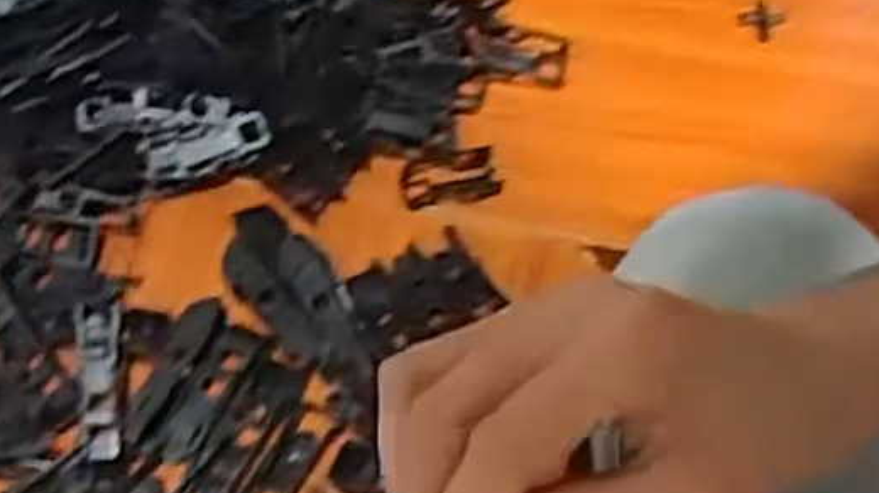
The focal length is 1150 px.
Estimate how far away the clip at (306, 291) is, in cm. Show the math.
Edges: (233, 225), (371, 367)
Physical size ≈ 7.5 cm
Size in pixels = √((371 − 233)² + (367 − 225)²) = 198 px
Depth = focal length × physical size ÷ size in pixels = 1150 × 7.5 ÷ 198 = 43.6 cm
